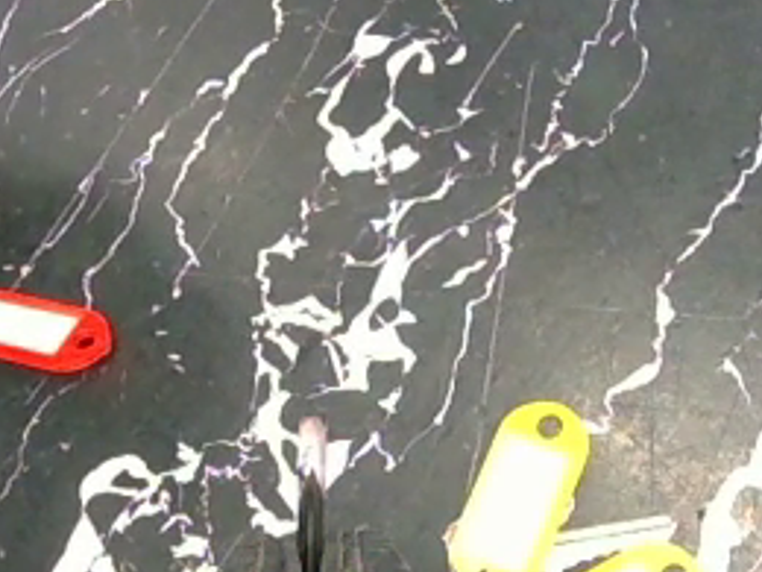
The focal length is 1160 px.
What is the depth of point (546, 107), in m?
0.291
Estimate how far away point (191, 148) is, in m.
0.317
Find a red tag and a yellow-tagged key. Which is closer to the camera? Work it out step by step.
Red tag: pixel (51, 335), depth ~ 30.8 cm
Yellow-tagged key: pixel (520, 508), depth ~ 27.4 cm
Compare the depths: 27.4 < 30.8
Closer to the camera: yellow-tagged key
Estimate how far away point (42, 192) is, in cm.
32.8
